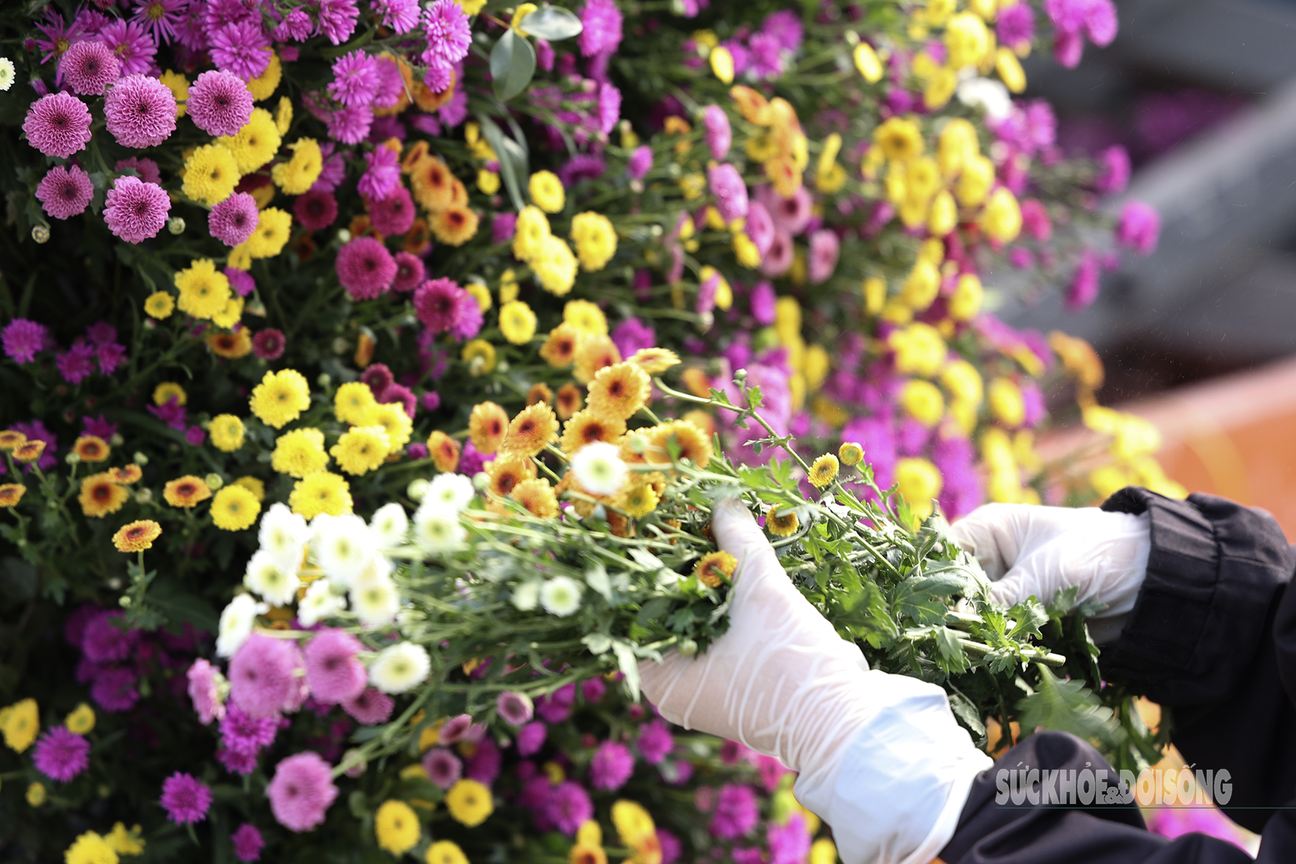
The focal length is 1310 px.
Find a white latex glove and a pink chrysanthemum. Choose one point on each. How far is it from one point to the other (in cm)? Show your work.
White latex glove: pixel (1062, 555), depth ≈ 90.0 cm
Pink chrysanthemum: pixel (263, 674), depth ≈ 65.2 cm
Gap in the image plane ≈ 47.9 cm
Depth gap = 90.0 - 65.2 = 24.8 cm
Distance = √(gap in the image plane² + depth gap²) = √(47.9² + 24.8²) = 53.9 cm
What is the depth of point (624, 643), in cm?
71.9
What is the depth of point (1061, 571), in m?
0.90
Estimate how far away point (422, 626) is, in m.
0.70
